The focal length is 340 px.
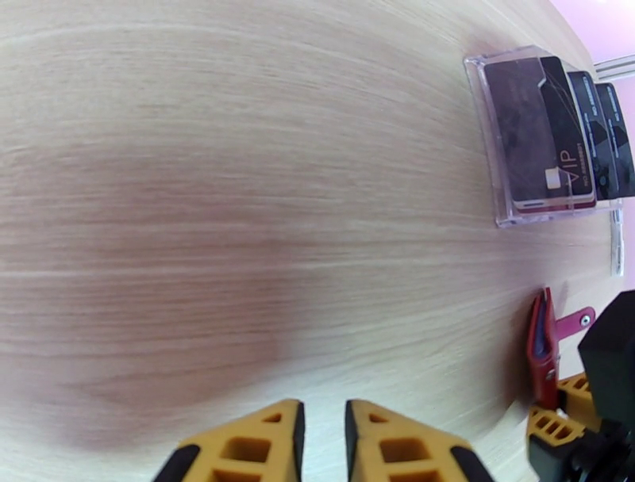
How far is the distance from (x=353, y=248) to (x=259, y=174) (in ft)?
0.146

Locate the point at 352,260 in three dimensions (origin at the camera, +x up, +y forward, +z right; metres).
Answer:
(-0.005, 0.126, 0.012)

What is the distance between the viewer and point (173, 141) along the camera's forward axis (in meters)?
0.097

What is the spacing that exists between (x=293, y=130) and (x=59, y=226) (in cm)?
8.9

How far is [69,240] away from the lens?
81 millimetres

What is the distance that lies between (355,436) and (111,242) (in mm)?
88

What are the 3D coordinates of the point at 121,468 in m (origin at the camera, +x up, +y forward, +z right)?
(-0.082, 0.082, -0.073)

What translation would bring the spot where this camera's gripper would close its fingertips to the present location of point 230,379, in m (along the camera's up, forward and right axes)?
(0.003, 0.014, -0.033)

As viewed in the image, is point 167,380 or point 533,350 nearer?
point 167,380

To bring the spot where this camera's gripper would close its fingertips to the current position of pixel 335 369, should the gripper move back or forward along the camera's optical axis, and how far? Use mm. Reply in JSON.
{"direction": "forward", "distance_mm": 32}

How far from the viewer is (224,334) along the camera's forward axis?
104 millimetres

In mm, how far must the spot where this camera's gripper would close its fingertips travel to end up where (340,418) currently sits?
40

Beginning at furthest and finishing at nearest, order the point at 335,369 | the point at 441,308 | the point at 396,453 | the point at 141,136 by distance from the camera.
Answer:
the point at 441,308
the point at 335,369
the point at 141,136
the point at 396,453

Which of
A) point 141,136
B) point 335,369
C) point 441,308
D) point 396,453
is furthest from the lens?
point 441,308

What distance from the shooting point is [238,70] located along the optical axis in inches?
4.17

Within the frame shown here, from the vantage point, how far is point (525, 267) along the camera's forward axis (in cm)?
18.8

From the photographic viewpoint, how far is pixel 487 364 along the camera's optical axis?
16.9 cm

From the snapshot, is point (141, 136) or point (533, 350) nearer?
point (141, 136)

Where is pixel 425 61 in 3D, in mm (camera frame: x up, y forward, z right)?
(98, 149, 56)

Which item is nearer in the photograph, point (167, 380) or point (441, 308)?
point (167, 380)

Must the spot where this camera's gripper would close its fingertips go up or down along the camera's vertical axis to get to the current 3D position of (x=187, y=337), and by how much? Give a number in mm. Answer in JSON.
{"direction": "up", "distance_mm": 19}

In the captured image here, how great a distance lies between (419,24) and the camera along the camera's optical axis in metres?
0.150

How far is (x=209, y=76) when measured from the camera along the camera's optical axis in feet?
0.332

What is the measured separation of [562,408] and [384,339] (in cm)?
16.5

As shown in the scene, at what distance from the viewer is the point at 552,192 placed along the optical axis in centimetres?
15.0

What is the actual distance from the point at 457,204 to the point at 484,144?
1.93 inches

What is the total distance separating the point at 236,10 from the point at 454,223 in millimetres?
139
